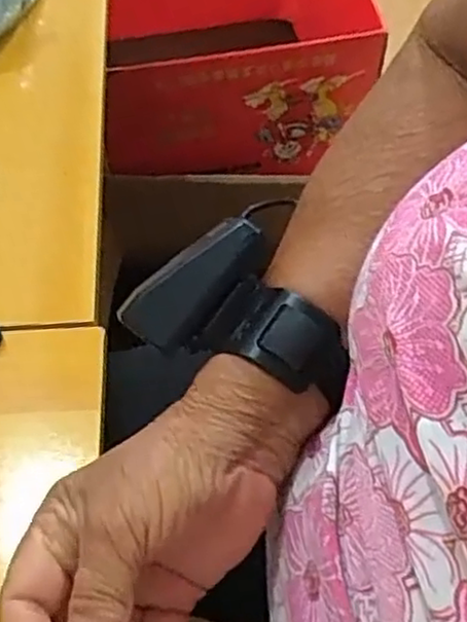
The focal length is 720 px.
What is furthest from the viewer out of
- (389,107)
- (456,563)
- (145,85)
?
(145,85)

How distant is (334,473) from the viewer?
0.924ft

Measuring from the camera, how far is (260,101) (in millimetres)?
874

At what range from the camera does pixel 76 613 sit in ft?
0.858

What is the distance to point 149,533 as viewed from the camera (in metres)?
0.268

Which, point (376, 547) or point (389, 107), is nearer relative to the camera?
point (376, 547)

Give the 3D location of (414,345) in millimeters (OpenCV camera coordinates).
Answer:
(51, 10, 208)

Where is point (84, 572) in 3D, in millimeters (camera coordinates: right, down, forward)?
(-54, 95, 261)

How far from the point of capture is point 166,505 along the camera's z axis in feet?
0.890

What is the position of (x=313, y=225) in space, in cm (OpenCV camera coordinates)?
(3.5, -3.8, 31.8)

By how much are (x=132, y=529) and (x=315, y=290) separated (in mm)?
121

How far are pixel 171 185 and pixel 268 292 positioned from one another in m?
0.589

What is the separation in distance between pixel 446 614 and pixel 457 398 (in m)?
0.058

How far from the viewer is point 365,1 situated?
50.96 inches

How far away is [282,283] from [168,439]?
8.3cm

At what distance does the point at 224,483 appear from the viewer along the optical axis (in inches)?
11.30

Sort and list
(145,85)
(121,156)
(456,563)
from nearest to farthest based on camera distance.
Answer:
(456,563) → (145,85) → (121,156)

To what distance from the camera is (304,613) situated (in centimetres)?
28.8

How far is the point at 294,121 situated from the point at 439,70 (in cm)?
61.9

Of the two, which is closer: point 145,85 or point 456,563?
point 456,563

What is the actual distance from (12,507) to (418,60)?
28.9 cm

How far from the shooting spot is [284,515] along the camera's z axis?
31.4 centimetres
